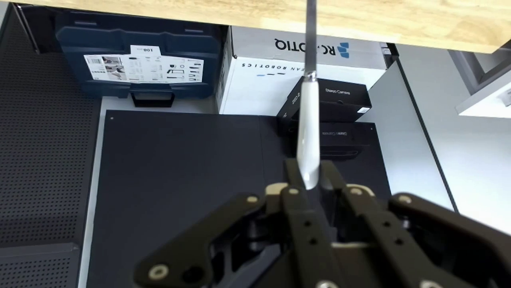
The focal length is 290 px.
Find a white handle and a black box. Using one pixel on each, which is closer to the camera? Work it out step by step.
White handle: pixel (307, 150), depth ≈ 15.9 cm
Black box: pixel (345, 101), depth ≈ 77.9 cm
Depths: 15.9 < 77.9
Closer to the camera: white handle
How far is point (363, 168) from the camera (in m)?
0.967
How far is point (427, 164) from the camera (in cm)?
109.6
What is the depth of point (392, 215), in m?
0.102
